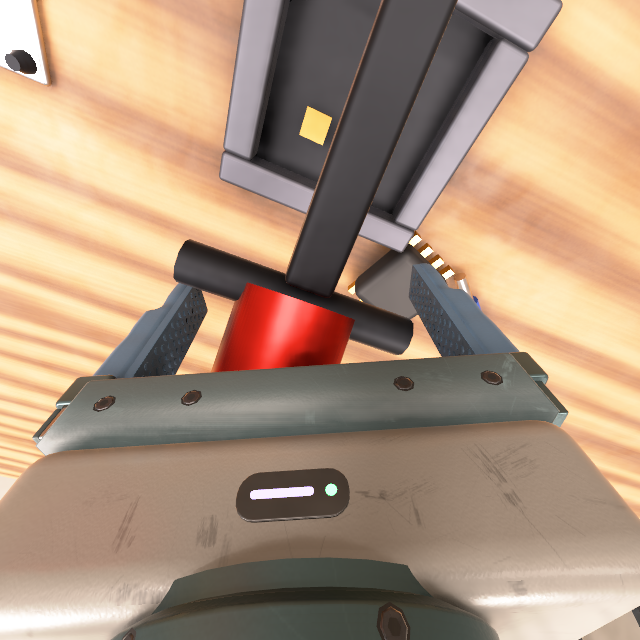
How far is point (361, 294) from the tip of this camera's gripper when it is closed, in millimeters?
102

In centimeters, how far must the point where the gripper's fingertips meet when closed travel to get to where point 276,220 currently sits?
10.7

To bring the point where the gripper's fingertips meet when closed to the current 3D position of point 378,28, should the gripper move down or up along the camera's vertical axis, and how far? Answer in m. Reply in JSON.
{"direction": "up", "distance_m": 0.066}

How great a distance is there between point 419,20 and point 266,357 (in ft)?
0.362

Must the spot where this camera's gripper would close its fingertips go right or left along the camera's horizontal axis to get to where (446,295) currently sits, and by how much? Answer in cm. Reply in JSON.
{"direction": "right", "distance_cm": 6.0}

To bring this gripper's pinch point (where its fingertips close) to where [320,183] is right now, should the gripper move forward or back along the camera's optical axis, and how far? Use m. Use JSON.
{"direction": "back", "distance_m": 0.060}

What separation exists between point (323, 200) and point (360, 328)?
0.173ft

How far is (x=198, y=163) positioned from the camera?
8.65 inches

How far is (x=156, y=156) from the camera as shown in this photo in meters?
0.219

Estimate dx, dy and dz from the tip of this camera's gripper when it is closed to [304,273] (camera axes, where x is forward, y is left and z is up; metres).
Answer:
(-0.049, -0.001, 0.000)

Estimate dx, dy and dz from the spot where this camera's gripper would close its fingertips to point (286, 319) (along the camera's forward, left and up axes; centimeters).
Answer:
(-5.7, 0.4, -1.7)

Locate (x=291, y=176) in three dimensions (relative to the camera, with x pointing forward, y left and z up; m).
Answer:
(0.202, 0.019, 0.096)

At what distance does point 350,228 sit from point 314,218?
0.043 ft

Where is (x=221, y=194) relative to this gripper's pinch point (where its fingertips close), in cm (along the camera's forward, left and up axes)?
(7.1, 6.9, 8.0)

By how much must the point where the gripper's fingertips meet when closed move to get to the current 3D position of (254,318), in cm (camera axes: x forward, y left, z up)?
(-5.4, 1.6, -1.7)

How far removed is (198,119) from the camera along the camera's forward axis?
0.660 feet

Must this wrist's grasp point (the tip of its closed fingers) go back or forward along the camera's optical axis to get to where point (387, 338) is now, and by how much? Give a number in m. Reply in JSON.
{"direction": "back", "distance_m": 0.033}

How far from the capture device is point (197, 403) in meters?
0.070

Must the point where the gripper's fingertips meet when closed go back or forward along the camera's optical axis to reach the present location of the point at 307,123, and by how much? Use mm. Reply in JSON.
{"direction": "forward", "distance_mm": 25}

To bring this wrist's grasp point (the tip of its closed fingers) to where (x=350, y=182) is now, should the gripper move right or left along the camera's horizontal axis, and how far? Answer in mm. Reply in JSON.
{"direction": "right", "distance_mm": 17}
